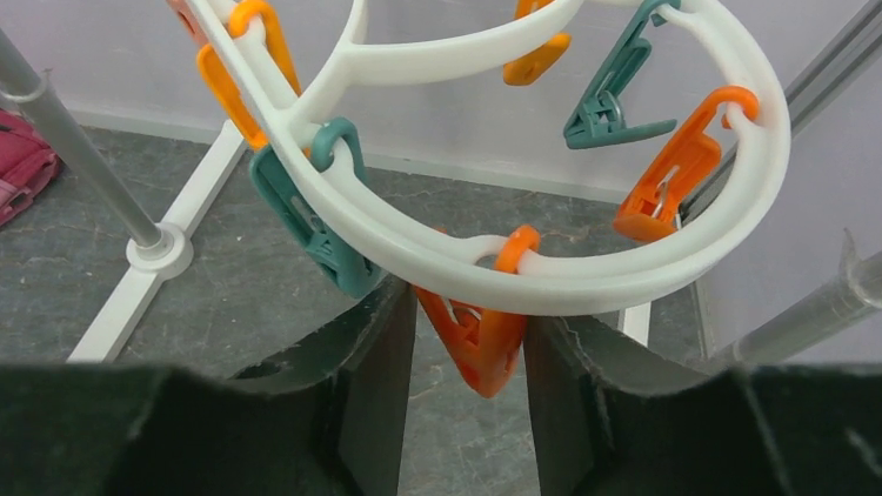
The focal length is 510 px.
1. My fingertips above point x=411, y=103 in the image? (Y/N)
N.
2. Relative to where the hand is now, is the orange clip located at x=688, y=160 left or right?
Right.
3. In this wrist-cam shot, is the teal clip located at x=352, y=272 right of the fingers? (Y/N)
N.
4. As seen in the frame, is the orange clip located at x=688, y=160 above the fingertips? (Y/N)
Y.
